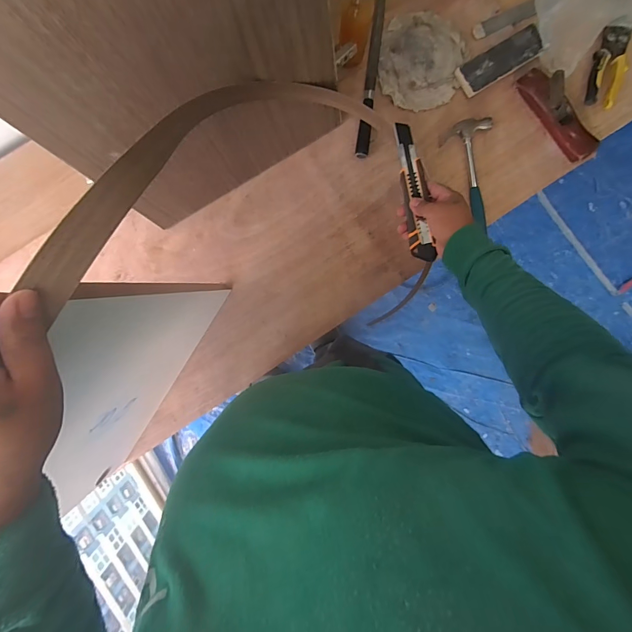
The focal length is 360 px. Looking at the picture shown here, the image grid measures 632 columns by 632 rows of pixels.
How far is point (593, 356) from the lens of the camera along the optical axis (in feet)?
1.06

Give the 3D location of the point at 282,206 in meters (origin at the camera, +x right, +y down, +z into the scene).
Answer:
(-0.063, -0.215, 0.676)

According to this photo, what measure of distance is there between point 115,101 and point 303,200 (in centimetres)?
34.4

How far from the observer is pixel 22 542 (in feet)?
0.76

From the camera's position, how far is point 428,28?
635mm

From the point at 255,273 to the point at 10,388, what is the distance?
0.50 m

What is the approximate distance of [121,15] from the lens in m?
0.33

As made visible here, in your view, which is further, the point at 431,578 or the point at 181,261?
the point at 181,261

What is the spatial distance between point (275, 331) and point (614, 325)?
50.34 inches

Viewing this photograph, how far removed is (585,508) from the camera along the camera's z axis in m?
0.17

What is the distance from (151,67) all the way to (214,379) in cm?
51.4

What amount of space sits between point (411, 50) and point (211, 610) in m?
0.82

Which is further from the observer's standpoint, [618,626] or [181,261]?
[181,261]

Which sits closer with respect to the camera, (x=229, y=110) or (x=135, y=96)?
(x=135, y=96)

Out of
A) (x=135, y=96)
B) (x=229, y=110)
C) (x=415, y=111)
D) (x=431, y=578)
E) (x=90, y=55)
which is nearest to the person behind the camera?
(x=431, y=578)

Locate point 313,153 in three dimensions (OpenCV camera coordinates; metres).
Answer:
(-0.003, -0.316, 0.664)

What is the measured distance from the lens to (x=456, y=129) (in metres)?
0.65

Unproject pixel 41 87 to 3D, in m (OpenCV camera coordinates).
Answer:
(-0.285, -0.240, 0.357)

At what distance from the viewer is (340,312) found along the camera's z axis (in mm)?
694

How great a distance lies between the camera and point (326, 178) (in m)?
0.67

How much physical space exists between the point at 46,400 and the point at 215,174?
48.4 centimetres

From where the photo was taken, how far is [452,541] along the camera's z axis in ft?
0.56

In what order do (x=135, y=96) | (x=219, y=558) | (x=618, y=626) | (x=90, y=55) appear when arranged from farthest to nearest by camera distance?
(x=135, y=96)
(x=90, y=55)
(x=219, y=558)
(x=618, y=626)
